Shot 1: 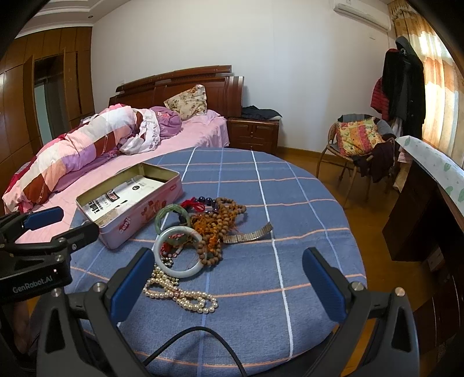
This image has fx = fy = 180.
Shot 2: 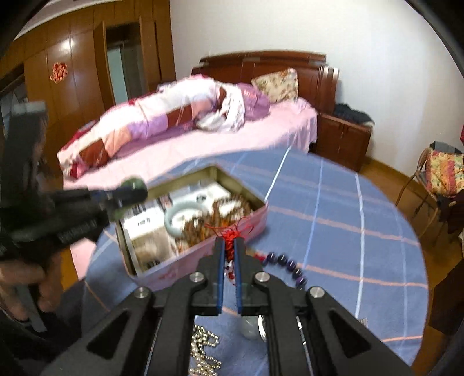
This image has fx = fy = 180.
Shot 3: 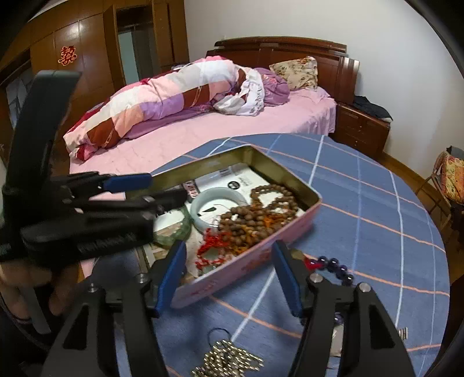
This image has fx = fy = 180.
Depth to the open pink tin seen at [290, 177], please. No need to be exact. 21 cm.
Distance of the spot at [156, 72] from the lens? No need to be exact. 216 cm.
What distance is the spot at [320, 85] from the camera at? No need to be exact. 123 cm.
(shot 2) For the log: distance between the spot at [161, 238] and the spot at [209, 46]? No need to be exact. 276 cm.
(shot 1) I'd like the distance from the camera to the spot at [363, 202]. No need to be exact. 123 cm.
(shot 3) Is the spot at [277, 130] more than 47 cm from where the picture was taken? Yes.
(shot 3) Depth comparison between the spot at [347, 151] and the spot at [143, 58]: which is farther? The spot at [143, 58].
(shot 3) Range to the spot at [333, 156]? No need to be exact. 30 cm.
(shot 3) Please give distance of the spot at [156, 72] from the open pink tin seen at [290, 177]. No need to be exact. 302 cm.
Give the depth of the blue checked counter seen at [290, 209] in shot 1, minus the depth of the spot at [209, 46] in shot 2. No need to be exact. -154 cm.
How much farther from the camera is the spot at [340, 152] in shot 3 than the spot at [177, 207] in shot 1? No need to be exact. 5 cm.
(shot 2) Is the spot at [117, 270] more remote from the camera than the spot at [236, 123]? No.
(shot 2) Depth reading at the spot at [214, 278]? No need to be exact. 8 cm.
